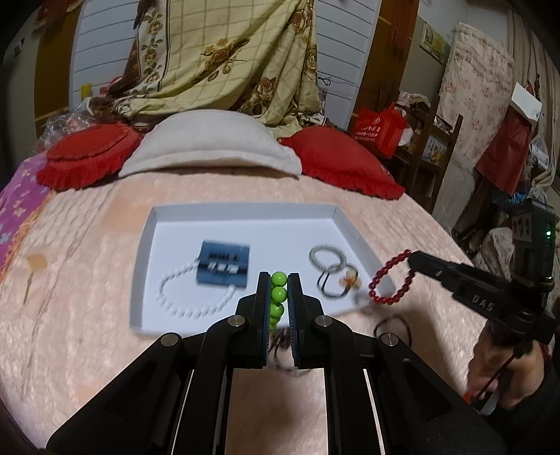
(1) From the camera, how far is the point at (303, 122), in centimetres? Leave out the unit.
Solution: 103.6
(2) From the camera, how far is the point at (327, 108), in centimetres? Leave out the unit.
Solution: 117.2
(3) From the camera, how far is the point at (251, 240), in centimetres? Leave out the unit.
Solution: 33.3
